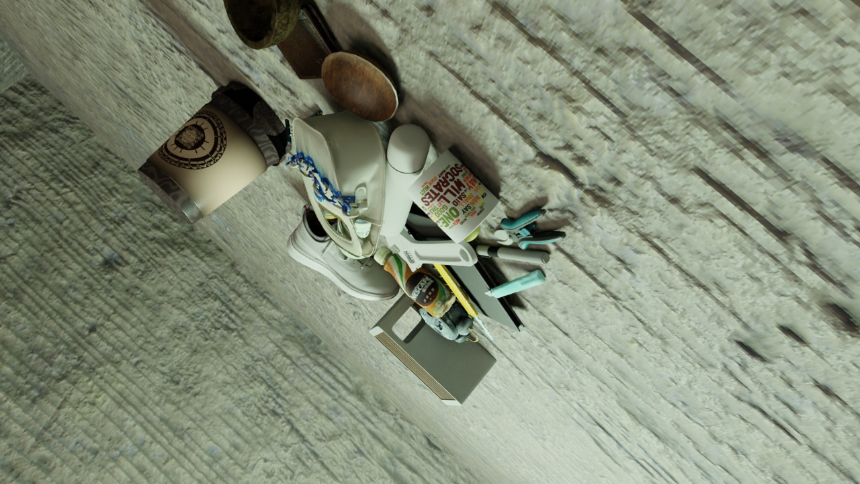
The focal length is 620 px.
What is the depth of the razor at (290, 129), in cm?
99.2
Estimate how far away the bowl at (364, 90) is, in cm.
74.0
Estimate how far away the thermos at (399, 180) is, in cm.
84.0
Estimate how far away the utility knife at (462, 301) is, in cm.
100.1
